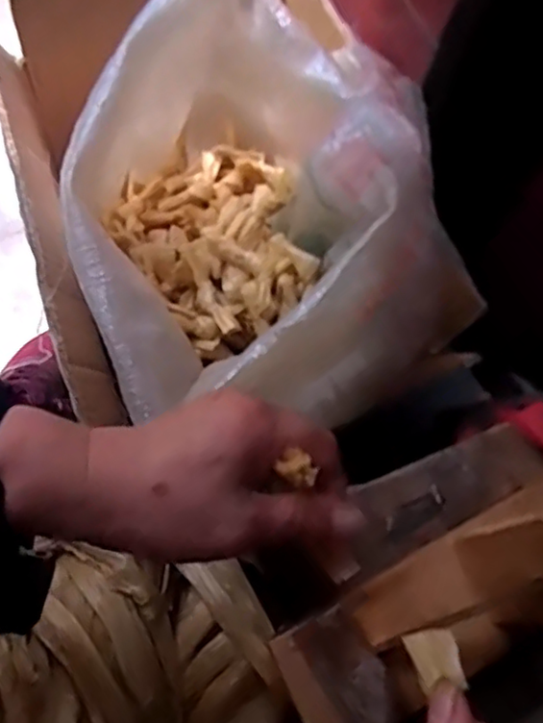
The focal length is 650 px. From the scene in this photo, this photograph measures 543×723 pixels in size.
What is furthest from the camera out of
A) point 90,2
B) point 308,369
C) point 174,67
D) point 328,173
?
point 90,2

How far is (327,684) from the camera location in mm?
314

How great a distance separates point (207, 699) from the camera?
570 millimetres

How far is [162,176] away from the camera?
2.038ft

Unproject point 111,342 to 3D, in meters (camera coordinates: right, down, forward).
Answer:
(-0.095, -0.011, 0.381)

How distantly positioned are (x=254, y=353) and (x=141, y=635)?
317 millimetres

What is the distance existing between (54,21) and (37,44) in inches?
1.06

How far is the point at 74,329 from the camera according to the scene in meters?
0.48

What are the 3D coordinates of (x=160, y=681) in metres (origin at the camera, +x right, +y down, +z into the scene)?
(-0.092, 0.264, 0.552)

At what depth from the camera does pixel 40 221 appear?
49.9 centimetres

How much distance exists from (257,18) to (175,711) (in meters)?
0.58

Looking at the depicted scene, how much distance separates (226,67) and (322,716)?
510 mm

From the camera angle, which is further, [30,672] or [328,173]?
[30,672]

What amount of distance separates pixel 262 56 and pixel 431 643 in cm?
46.7

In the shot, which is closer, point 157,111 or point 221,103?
point 157,111

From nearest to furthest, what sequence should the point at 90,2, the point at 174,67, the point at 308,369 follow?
1. the point at 308,369
2. the point at 174,67
3. the point at 90,2

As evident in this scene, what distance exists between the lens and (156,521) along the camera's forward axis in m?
0.26

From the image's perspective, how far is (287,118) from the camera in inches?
22.78

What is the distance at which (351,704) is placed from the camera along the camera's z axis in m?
0.31

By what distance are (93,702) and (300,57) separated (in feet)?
1.80

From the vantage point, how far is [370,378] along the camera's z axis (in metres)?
0.47

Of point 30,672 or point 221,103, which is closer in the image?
point 30,672

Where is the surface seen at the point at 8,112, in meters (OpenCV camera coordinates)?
(-0.215, -0.204, 0.513)
